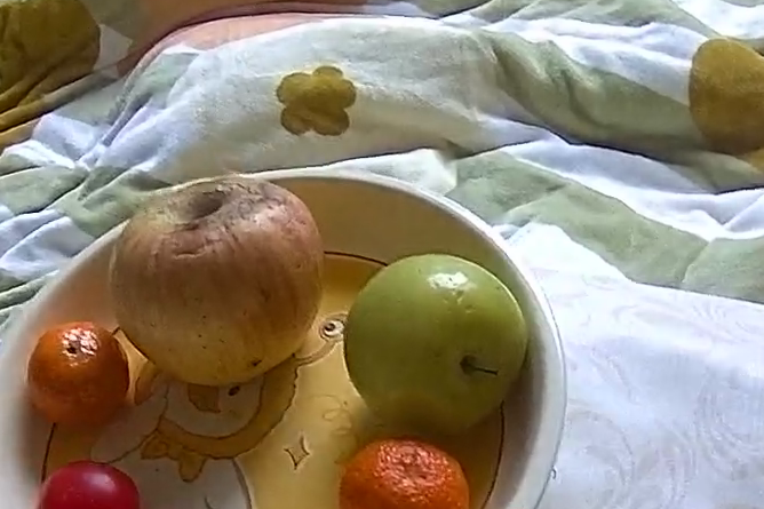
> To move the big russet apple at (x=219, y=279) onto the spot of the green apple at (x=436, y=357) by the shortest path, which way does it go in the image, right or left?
right
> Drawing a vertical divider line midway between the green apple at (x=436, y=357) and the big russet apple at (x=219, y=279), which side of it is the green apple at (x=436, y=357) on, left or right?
right
